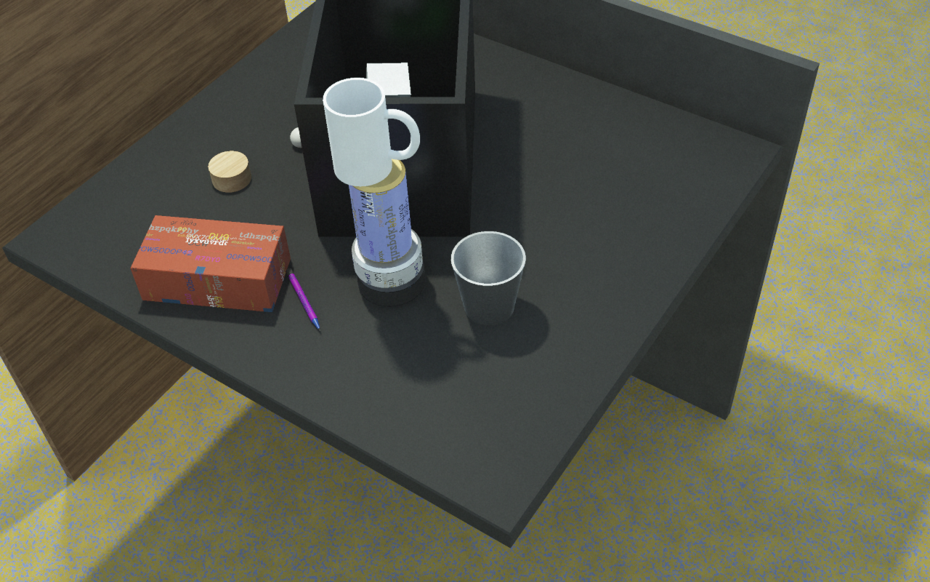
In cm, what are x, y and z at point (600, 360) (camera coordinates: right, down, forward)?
(16.0, 8.2, 130.0)

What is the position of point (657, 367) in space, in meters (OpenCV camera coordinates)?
(0.364, 0.143, 2.075)

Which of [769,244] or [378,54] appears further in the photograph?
[769,244]

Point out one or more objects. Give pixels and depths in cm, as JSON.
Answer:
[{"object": "pen", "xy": [302, 297], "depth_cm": 136.9}, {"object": "mug", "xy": [363, 132], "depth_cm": 117.4}]

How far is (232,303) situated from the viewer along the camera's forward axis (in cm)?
136.2

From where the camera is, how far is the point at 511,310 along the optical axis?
1.339m

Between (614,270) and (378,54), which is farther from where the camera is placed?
(378,54)

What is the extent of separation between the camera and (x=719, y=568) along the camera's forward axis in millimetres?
1864

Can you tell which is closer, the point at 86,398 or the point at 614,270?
the point at 614,270

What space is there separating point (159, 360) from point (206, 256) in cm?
80.4

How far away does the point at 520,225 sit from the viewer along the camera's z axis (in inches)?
57.24

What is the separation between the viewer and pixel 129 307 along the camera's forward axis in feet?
4.521

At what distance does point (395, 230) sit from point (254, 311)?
0.222 meters

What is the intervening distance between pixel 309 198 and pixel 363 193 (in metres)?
0.285

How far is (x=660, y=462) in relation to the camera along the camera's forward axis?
6.585 ft

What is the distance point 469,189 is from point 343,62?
0.308m

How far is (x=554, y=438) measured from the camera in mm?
1229

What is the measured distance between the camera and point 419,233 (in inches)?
56.75
